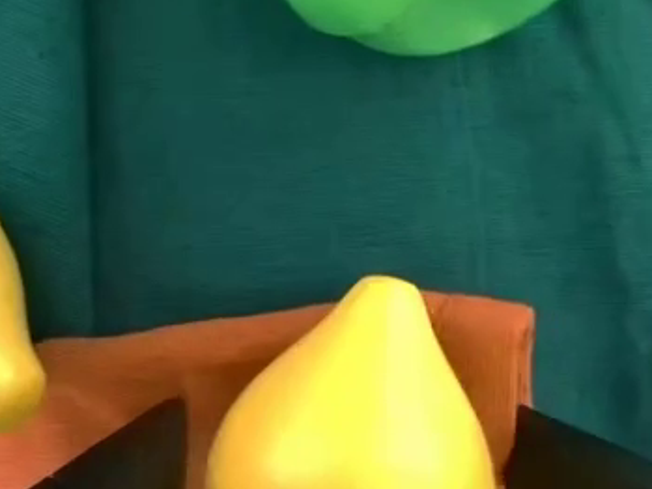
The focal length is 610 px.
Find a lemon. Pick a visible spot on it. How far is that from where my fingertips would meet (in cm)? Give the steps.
Where the fingertips would meet: at (335, 429), depth ≈ 10.9 cm
Lemon: at (352, 488), depth ≈ 7.6 cm
Forward = object depth - fingertip depth = 7.6 - 10.9 = -3.3 cm
Right of the fingertips ≈ -0.1 cm
Down from the fingertips ≈ 0.2 cm
Distance = √(forward² + right² + down²) = √((-3.3)² + (-0.1)² + 0.2²) = 3.3 cm
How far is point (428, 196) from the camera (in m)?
0.103
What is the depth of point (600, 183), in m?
0.103
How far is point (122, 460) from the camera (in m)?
0.079
